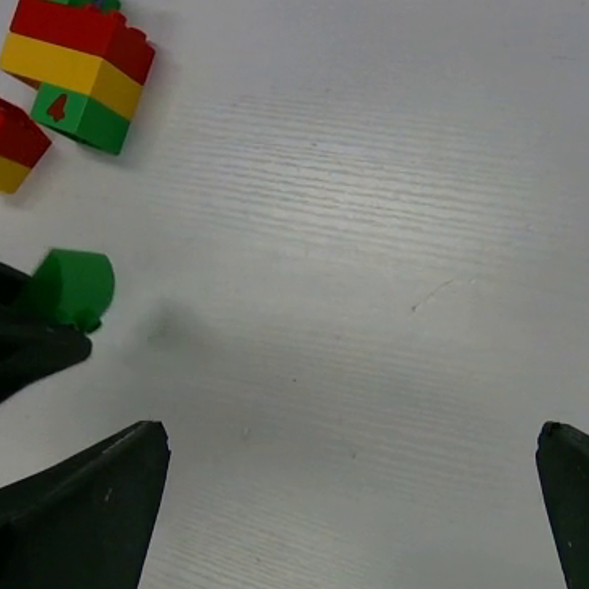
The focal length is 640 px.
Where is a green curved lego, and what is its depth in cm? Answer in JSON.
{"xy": [68, 288], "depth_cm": 25.5}
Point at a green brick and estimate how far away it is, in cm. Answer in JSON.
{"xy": [86, 122], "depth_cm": 30.1}
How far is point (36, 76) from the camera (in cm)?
30.7
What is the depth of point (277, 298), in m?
0.29
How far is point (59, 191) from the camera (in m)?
0.34
